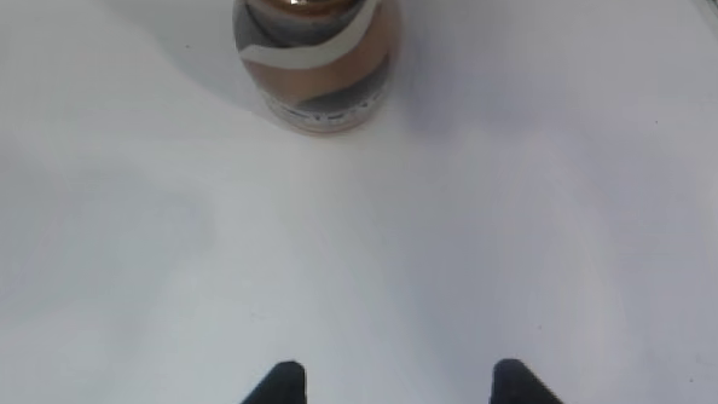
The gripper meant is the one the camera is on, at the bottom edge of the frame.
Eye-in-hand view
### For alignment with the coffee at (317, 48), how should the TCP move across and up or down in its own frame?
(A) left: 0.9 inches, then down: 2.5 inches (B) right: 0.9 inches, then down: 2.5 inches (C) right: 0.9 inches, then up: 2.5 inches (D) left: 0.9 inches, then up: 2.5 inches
(D)

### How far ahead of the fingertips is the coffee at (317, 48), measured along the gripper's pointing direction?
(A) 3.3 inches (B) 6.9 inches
(A)

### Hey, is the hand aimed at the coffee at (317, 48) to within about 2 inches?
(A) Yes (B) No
(B)

